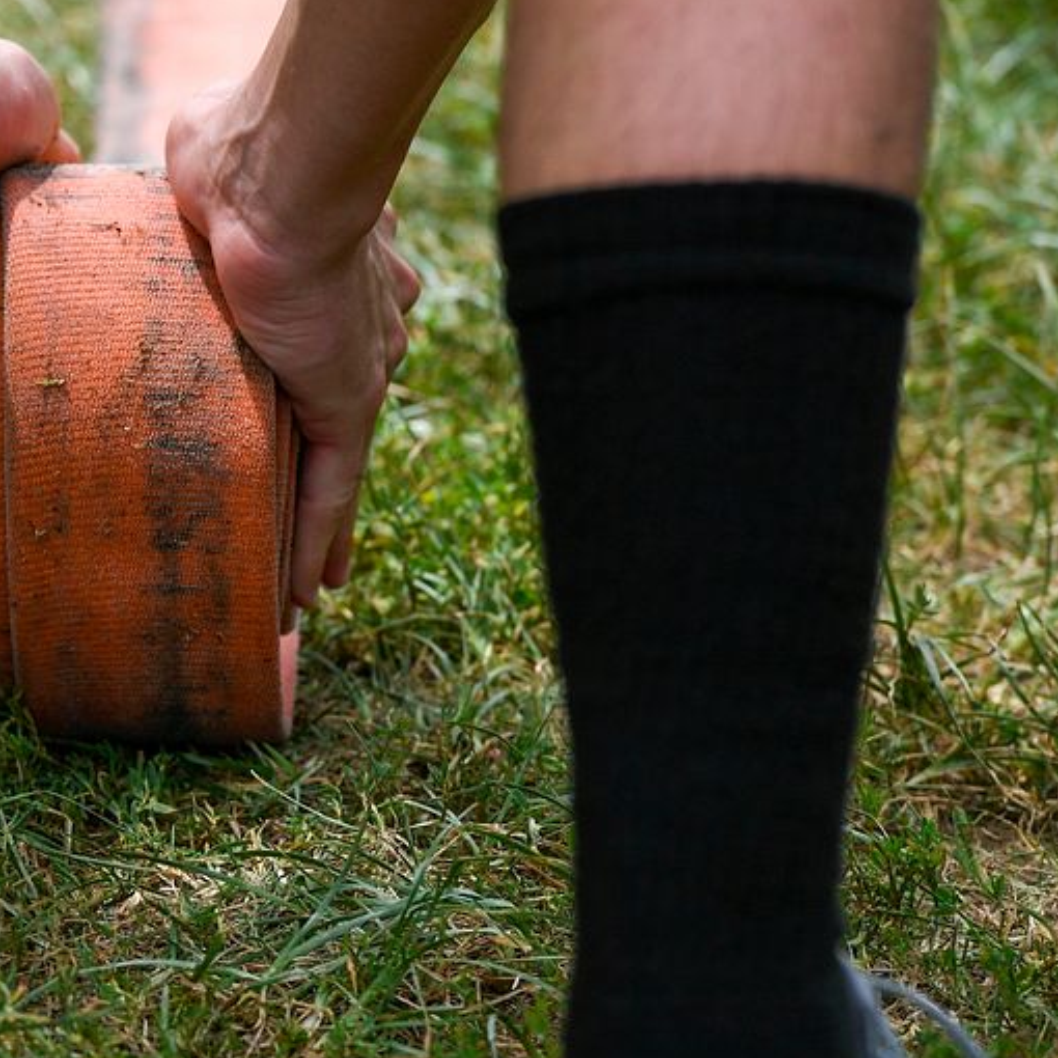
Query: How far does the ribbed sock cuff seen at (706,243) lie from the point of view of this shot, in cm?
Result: 87.0 cm
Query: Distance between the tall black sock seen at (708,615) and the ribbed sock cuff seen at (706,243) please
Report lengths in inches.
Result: 3.5 in
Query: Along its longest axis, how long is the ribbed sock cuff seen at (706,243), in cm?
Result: 9.9 cm
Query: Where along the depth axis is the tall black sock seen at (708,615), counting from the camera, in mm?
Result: 877 mm
